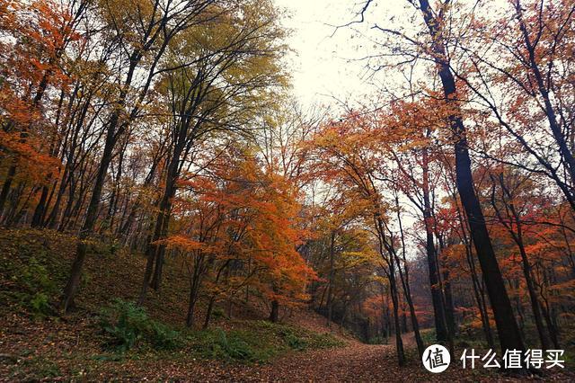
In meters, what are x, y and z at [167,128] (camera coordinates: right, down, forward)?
(-6.69, -3.53, 15.86)

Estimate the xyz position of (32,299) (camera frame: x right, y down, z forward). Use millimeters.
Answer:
(-6660, 2831, 7434)

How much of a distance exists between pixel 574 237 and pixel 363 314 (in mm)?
24791

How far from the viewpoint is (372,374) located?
318 inches

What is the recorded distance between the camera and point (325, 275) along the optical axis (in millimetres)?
25453

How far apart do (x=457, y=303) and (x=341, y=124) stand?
3664 centimetres

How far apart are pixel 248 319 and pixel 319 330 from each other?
573cm

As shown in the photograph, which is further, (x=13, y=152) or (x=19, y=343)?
(x=13, y=152)

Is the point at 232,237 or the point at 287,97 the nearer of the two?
the point at 232,237

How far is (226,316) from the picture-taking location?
14477 millimetres

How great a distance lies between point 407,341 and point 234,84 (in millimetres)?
28991

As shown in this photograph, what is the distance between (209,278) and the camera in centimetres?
1894

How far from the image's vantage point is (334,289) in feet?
86.6

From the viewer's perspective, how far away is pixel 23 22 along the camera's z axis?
7414 millimetres

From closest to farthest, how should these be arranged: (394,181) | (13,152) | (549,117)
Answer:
(549,117) < (394,181) < (13,152)

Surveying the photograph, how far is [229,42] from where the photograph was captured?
1096 cm

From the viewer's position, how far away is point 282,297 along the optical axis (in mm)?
14016

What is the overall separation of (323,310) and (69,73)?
91.9 feet

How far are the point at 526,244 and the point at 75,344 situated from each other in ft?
62.7

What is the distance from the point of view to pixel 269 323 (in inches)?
616

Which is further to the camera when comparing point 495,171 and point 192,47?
point 192,47

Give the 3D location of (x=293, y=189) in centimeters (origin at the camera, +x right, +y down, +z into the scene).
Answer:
(26, -10, 1284)

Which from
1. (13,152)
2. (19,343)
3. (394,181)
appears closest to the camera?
(19,343)
